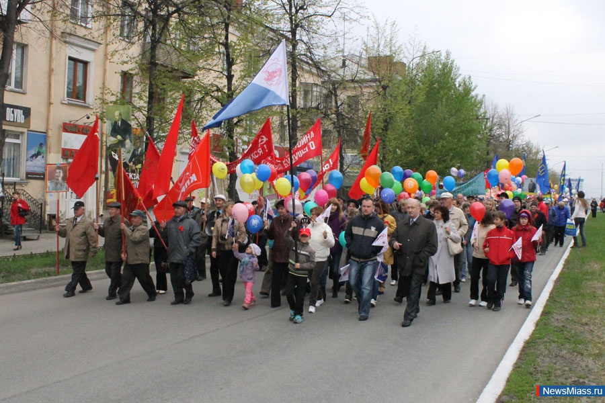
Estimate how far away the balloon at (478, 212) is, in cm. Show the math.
Endpoints: (478, 201), (478, 221)
Actual size: about 36.8 cm
Size in pixels = 221 - 201 = 20 px
Focal length: about 570 px
Distance = focal length * actual size / size in pixels = 570 * 36.8 / 20 = 1048.8 cm
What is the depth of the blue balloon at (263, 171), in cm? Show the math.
Endpoints: (263, 163), (263, 182)
Actual size: about 35.6 cm
Size in pixels = 182 - 163 = 19 px
Distance = focal length * actual size / size in pixels = 570 * 35.6 / 19 = 1068.0 cm
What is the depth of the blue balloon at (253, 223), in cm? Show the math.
Endpoints: (254, 214), (254, 234)
Actual size: about 32.7 cm
Size in pixels = 234 - 214 = 20 px
Distance = focal length * actual size / size in pixels = 570 * 32.7 / 20 = 932.0 cm
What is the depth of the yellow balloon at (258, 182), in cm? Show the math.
Endpoints: (255, 173), (256, 189)
Actual size: about 33.3 cm
Size in pixels = sqrt((256 - 255)^2 + (189 - 173)^2) = 16 px
Distance = focal length * actual size / size in pixels = 570 * 33.3 / 16 = 1186.3 cm
